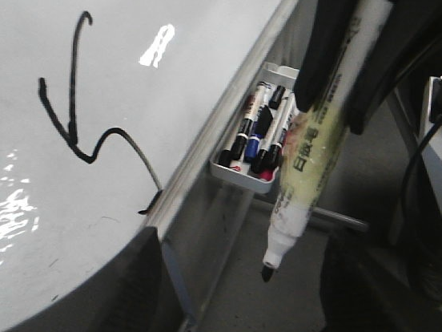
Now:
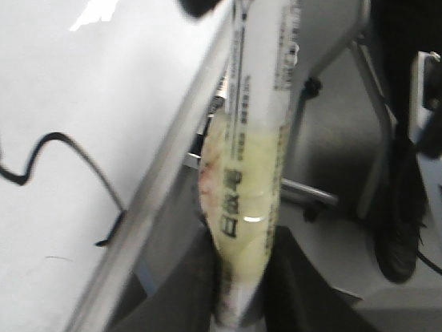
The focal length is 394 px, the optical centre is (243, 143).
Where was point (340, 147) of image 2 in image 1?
[371, 175]
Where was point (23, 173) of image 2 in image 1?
[91, 155]
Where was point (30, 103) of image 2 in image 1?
[98, 105]
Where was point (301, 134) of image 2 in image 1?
hidden
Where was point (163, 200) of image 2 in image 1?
[192, 185]
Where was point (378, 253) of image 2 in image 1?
[410, 283]
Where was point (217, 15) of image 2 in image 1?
[240, 45]
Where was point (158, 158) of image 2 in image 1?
[189, 153]
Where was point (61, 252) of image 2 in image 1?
[115, 214]
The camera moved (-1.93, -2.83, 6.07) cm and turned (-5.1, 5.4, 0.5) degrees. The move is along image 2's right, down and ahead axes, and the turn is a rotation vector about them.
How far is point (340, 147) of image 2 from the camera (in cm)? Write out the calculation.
Match in image 1: (371, 175)
Lens distortion: small
With the camera's turn undone = (371, 175) rotated by (5.1, -5.4, -0.5) degrees = (331, 139)
Shift in x = 331 − 340 = -9 px, too small to triangulate
Estimated depth ≈ 132.8 cm
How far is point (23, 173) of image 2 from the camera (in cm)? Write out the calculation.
Match in image 1: (91, 155)
Lens distortion: small
With the camera's turn undone = (91, 155) rotated by (5.1, -5.4, -0.5) degrees = (46, 121)
Shift in y = 121 − 173 = -52 px
Pixels from centre = 121 − 143 = -22 px
Depth = (focal length × move down − pixels from centre × move ahead) ÷ shift = (394 × (-2.83) − (-22) × 6.07) ÷ (-52) = (-1115.02 − (-133.54)) ÷ (-52) = -981.48 ÷ (-52) = 18.9 cm
